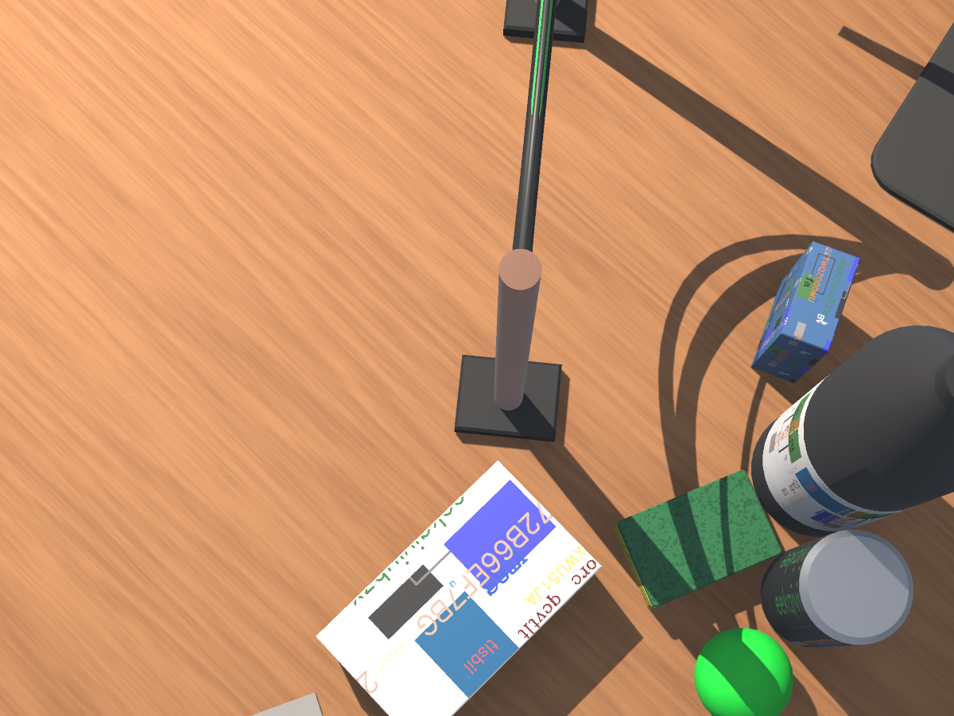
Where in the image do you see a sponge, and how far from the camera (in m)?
(696, 538), 0.885 m

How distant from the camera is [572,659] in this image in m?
0.899

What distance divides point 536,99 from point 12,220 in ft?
1.467

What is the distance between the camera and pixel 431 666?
32.95 inches

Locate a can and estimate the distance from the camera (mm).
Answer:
[838, 590], 788 mm

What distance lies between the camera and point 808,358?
87.1cm

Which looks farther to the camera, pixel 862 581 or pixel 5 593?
pixel 5 593

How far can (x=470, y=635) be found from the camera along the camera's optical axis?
841mm

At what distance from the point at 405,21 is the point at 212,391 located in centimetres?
30.4

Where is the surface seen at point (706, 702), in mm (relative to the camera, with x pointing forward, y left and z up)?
(855, -143, -215)

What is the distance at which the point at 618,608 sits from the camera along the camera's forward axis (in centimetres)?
90.6

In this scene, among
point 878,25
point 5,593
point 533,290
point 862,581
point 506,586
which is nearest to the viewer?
point 533,290

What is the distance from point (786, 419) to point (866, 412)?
0.509ft

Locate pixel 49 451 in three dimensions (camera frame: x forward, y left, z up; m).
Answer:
(0.931, 0.291, -0.064)

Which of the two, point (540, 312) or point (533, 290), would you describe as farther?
point (540, 312)

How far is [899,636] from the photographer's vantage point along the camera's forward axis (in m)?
0.901

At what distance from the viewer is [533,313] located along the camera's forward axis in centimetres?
68.6

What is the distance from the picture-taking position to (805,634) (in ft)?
2.724

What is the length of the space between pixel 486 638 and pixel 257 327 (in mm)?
273
